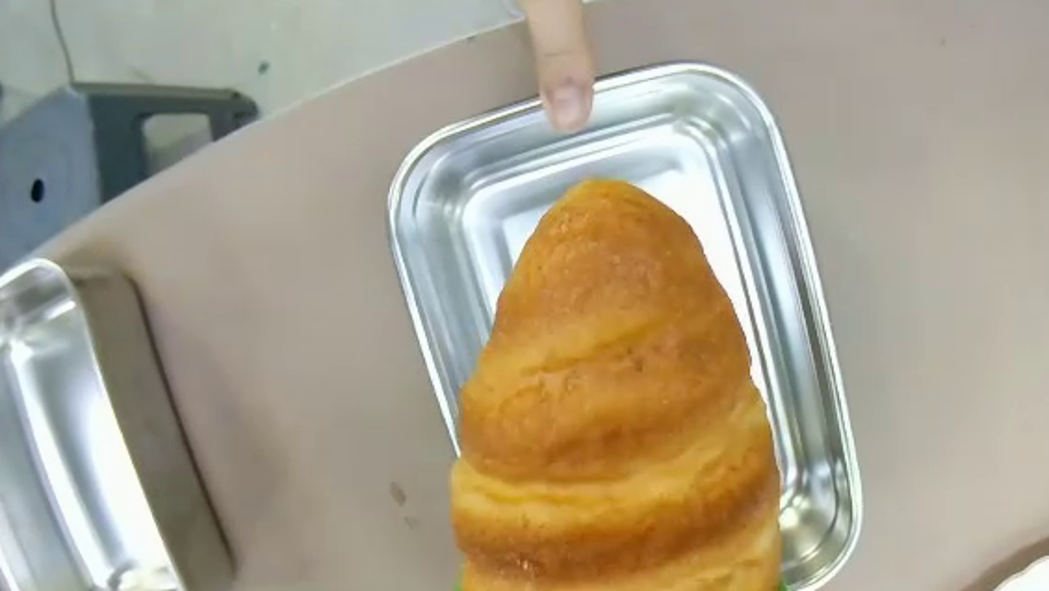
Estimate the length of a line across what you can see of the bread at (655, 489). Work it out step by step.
Real size ≈ 5.5 cm
Edges: (452, 489), (778, 489)
Apparent size = 778 - 452 = 326 px
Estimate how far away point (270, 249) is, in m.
0.27
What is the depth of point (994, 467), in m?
0.27
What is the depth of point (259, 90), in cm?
112.5
